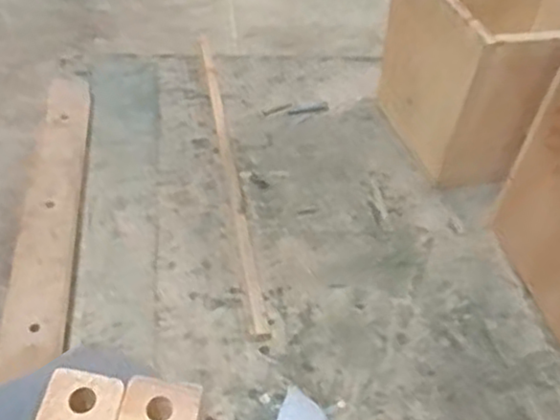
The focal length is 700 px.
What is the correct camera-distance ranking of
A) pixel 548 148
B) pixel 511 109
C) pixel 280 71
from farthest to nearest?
pixel 280 71, pixel 511 109, pixel 548 148

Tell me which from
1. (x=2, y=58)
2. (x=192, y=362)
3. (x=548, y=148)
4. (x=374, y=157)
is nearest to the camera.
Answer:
(x=192, y=362)

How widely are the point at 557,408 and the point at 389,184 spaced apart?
0.347m

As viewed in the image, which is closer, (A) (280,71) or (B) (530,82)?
(B) (530,82)

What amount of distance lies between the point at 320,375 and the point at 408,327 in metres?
0.121

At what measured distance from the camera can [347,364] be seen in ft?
2.402

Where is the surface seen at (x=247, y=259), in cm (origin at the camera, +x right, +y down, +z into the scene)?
(-3.8, 5.8, 81.5)

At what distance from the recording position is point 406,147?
1020 mm

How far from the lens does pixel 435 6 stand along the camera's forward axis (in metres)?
0.879

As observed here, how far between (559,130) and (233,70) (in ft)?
1.695

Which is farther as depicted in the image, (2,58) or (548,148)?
(2,58)

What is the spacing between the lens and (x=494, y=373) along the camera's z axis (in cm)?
75.1

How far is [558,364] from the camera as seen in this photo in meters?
0.772

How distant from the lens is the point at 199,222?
85.0 cm

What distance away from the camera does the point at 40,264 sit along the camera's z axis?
2.348 feet

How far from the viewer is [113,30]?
2.584 meters

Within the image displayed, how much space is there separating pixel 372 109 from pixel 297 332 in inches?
17.42

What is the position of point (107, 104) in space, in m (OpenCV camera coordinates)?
(-0.247, -0.151, 0.986)

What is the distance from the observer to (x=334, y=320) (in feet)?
2.536

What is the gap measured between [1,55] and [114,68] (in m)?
1.546

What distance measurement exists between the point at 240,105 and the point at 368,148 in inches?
7.73

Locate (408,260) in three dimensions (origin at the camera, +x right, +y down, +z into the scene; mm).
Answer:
(152, 60, 849)

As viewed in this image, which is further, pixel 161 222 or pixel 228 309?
pixel 161 222
